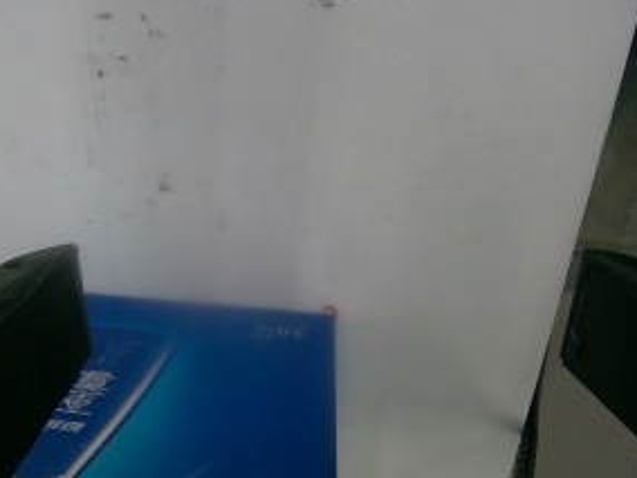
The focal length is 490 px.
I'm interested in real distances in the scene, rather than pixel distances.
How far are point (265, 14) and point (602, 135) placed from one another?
20.2 centimetres

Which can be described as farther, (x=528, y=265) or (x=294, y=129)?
(x=528, y=265)

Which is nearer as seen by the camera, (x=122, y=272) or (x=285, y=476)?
(x=285, y=476)

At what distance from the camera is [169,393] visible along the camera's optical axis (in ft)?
0.785

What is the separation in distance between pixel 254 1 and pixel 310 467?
0.777 ft

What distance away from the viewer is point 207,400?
9.36 inches

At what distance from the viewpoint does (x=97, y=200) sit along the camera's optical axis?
0.304 metres

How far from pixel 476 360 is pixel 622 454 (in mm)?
1129

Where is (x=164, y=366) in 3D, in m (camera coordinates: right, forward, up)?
(-0.084, 0.259, -0.070)

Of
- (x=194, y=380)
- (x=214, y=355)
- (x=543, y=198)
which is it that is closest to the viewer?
(x=194, y=380)

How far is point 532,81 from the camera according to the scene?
0.280 m

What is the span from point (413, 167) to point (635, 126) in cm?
24.3

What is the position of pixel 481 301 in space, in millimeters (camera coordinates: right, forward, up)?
(105, 327, -41)

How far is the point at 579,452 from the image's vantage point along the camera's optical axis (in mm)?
1197

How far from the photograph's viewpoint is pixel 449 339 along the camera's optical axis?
33.7 cm

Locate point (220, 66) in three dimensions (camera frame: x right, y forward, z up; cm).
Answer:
(-5.6, 27.6, 9.9)

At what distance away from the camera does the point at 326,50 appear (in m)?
0.274

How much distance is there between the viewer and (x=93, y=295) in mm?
326

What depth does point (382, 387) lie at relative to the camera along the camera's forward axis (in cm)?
35.1

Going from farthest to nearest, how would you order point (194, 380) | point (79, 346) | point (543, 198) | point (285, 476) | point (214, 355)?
1. point (543, 198)
2. point (214, 355)
3. point (194, 380)
4. point (285, 476)
5. point (79, 346)

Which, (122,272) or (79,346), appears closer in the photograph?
(79,346)

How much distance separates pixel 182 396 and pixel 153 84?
177mm

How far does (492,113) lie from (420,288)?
11.5 cm
